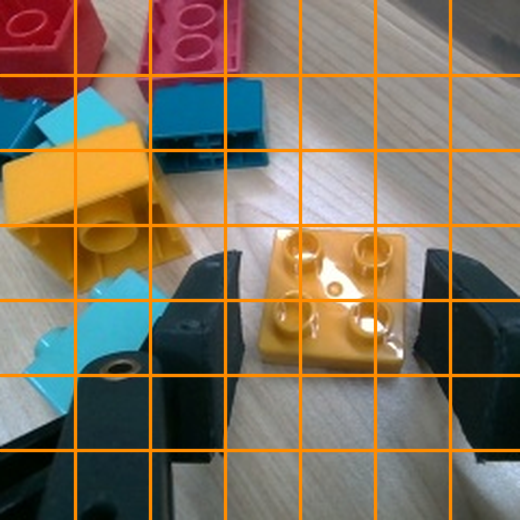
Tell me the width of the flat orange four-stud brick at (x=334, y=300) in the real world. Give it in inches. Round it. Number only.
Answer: 1
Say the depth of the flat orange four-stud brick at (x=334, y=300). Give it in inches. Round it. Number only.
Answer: 4
